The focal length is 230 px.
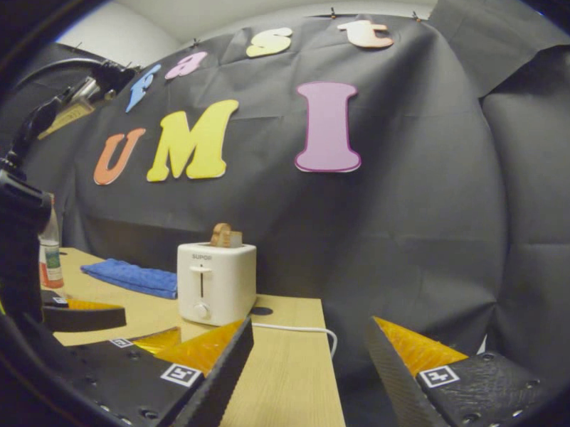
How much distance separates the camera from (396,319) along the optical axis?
461 mm

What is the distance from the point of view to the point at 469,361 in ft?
0.16

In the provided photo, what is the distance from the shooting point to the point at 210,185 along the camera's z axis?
656mm

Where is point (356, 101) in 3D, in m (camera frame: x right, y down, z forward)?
(0.192, -0.365, 0.554)

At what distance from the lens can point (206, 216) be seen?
2.113ft

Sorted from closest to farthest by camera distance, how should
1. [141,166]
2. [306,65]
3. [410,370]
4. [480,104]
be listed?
1. [410,370]
2. [480,104]
3. [306,65]
4. [141,166]

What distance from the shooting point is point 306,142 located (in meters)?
0.58

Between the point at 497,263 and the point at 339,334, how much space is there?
468 millimetres

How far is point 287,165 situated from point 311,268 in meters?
0.31

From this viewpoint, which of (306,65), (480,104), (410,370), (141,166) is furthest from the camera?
(141,166)

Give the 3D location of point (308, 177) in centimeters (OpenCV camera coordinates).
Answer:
(5.8, -10.3, 57.4)

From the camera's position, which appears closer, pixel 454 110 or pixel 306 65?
pixel 454 110

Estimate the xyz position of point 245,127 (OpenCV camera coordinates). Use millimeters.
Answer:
(-127, -300, 658)

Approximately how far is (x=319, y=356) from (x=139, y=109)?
4.402ft

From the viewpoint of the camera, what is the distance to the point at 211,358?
85 mm

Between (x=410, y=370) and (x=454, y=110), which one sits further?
(x=454, y=110)

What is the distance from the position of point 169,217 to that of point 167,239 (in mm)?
83

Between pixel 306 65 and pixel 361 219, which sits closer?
pixel 361 219

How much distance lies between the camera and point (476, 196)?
16.55 inches

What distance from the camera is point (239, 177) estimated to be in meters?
0.63

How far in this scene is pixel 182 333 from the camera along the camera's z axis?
322mm

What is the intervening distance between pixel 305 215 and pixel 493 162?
548 mm

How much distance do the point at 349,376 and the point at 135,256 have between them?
842 millimetres
